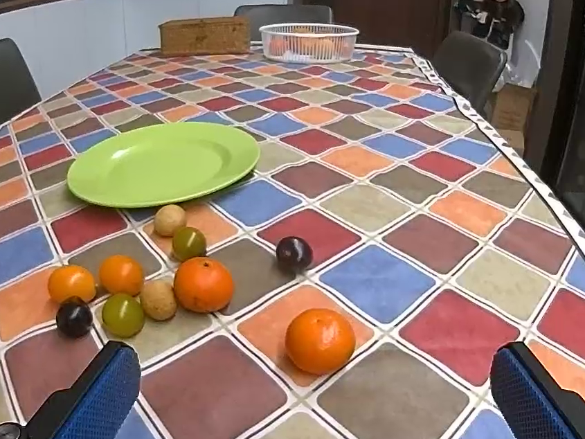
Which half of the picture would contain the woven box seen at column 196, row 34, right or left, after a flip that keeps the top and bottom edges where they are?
Right.
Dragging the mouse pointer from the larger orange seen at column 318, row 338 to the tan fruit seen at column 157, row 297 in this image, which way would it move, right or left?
Left.
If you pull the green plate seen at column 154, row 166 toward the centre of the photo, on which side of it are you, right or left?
Right.
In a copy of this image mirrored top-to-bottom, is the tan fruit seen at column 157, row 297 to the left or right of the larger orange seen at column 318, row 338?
Left.
